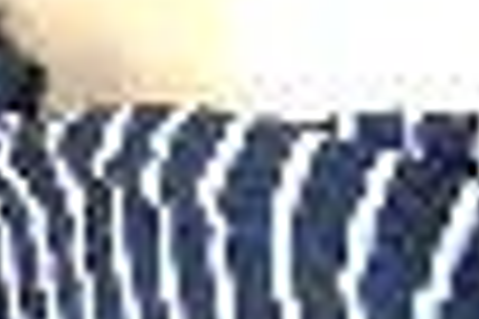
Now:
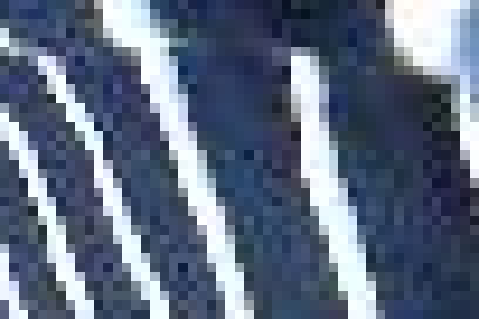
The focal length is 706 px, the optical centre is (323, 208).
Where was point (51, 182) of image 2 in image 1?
out of view
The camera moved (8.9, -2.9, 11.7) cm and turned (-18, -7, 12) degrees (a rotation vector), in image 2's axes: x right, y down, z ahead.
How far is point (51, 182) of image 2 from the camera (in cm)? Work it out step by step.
In image 1: out of view, so can't triangulate
Depth ~ 15.5 cm
